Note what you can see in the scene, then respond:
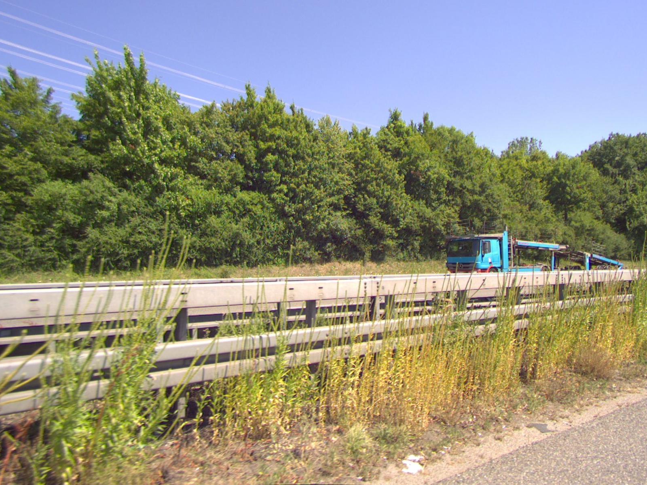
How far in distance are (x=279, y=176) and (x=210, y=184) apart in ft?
17.3

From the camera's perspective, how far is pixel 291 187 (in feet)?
97.7

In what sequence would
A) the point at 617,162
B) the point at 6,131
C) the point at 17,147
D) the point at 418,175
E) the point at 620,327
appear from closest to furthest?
the point at 620,327 → the point at 6,131 → the point at 17,147 → the point at 418,175 → the point at 617,162

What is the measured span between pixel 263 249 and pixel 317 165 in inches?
292

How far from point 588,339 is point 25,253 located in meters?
24.7

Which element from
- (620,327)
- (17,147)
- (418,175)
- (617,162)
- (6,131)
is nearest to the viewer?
(620,327)

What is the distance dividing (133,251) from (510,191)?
43684 millimetres

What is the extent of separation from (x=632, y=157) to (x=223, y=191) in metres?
65.5

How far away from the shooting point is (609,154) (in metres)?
61.2

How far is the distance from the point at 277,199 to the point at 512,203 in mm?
32251

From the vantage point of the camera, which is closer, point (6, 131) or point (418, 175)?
point (6, 131)

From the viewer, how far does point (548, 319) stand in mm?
4766

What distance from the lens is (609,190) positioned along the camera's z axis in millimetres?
56047

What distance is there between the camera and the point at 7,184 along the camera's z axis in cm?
2235

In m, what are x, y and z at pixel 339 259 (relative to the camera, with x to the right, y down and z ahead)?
(1.31, 1.29, 31.96)

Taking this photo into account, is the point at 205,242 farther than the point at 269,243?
No

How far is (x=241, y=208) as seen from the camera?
27752mm

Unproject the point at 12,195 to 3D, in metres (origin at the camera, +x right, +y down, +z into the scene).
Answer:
(-16.48, -2.37, 20.83)

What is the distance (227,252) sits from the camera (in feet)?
87.8

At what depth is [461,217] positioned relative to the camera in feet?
136

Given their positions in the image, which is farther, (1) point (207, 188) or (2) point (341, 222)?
(2) point (341, 222)

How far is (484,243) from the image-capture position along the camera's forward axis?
26697mm

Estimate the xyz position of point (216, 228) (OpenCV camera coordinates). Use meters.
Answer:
(-7.03, -0.90, 26.04)
